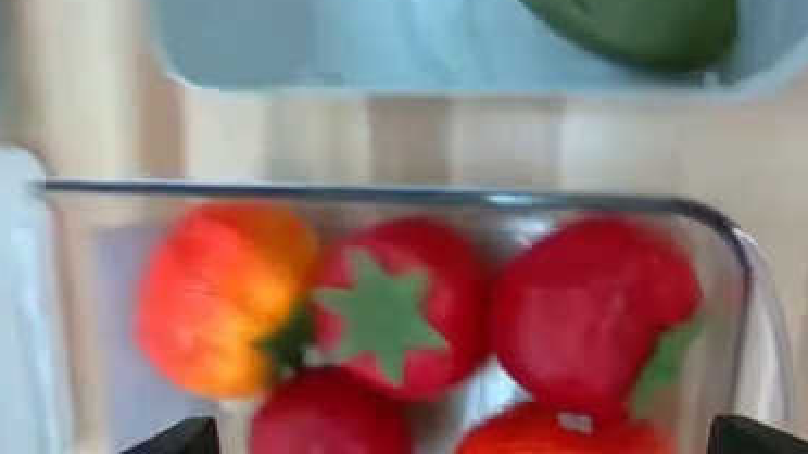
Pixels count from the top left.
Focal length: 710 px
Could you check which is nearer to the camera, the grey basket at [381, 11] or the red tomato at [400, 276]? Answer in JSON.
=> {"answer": "red tomato"}
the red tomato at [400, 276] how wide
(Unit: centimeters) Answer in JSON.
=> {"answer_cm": 5.8}
